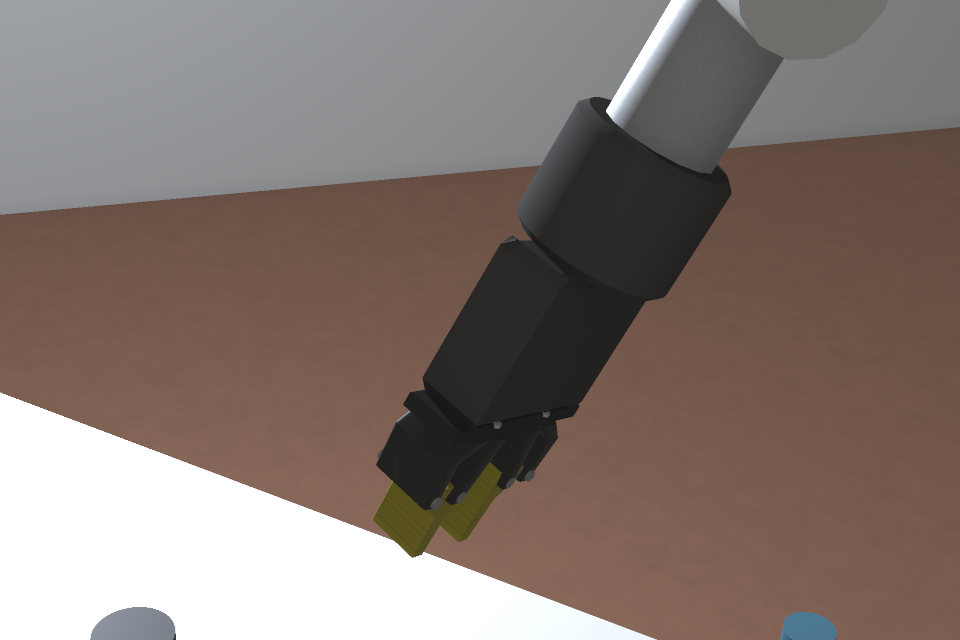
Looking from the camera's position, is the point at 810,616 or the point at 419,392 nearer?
the point at 419,392

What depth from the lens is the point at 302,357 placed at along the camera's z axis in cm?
306.2

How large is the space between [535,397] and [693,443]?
2.375m

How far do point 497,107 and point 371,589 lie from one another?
118.23 inches

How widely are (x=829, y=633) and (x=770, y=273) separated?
9.062ft

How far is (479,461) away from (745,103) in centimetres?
15.1

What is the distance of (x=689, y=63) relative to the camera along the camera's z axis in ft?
1.461

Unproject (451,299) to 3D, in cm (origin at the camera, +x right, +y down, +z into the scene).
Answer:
(-6.6, -4.7, 332.1)

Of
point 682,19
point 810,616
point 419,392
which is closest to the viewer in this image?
point 682,19

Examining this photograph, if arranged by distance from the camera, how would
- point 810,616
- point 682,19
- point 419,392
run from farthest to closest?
point 810,616 > point 419,392 > point 682,19

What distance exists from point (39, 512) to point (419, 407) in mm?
697

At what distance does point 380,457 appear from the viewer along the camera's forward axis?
19.56 inches

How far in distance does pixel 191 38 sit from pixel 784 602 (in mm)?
2056

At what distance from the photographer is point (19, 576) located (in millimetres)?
1023

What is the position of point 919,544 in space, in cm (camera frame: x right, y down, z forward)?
(78.7, 40.2, 256.9)

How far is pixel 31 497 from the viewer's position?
1.106 metres

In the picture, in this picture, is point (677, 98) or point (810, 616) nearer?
point (677, 98)

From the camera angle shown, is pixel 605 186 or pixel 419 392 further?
pixel 419 392

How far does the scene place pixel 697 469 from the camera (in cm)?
274.9

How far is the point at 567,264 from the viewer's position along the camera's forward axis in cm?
46.3

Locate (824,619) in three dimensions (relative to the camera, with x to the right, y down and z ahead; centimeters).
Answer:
(19.7, 17.1, 81.8)

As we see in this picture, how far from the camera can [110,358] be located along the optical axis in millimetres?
3026

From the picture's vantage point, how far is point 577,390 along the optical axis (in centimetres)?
52.5
